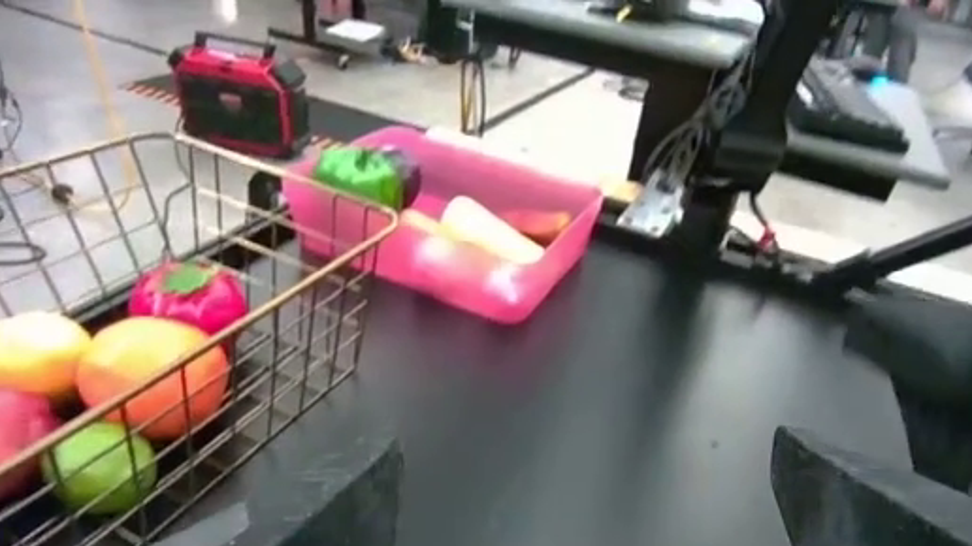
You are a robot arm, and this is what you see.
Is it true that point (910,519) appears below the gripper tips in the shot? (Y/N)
Y

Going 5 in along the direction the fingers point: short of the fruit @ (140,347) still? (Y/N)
Y

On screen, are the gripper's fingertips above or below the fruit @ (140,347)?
below

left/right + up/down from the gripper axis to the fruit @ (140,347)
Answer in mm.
233 left; 62 down

